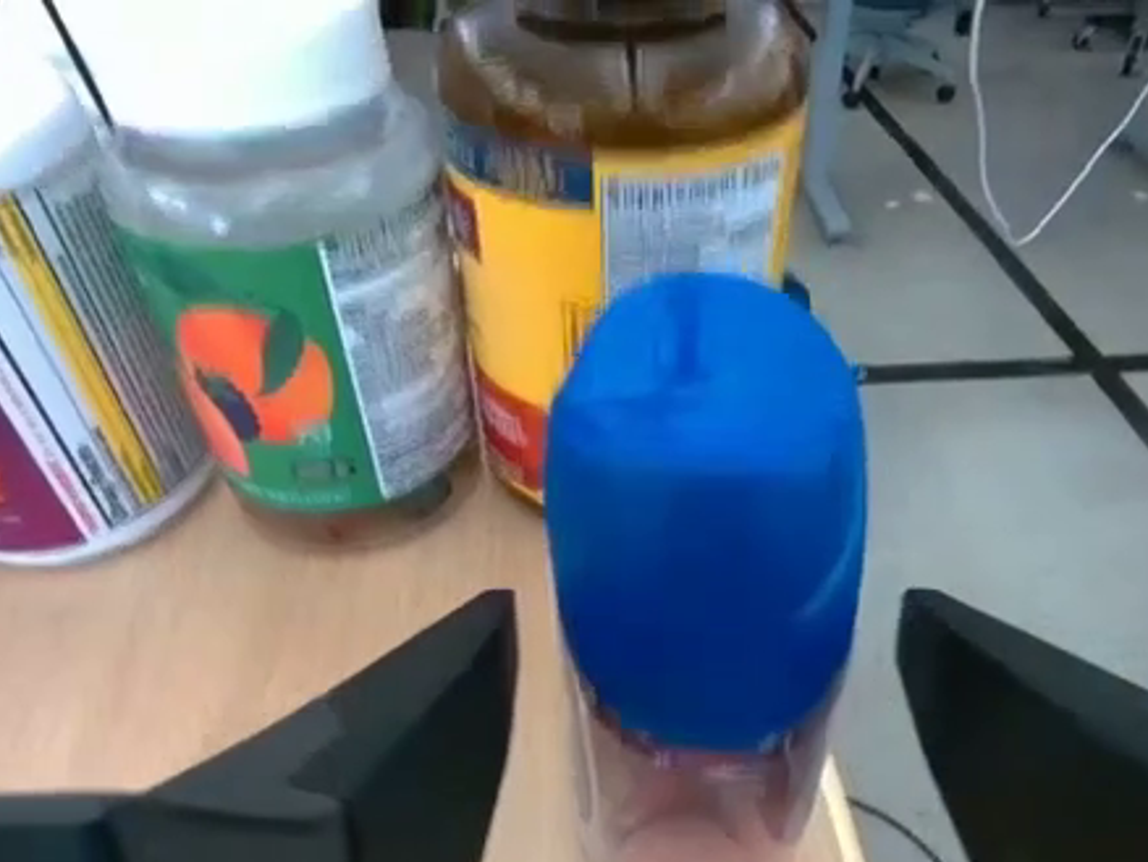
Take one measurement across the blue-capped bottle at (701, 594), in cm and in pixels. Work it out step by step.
True size ≈ 3.4 cm
Opposite edges: (556, 594), (858, 594)
Size in the image = 858 - 556 = 302 px
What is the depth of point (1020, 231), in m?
2.288
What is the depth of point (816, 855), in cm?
15.0
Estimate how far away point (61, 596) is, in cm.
19.3
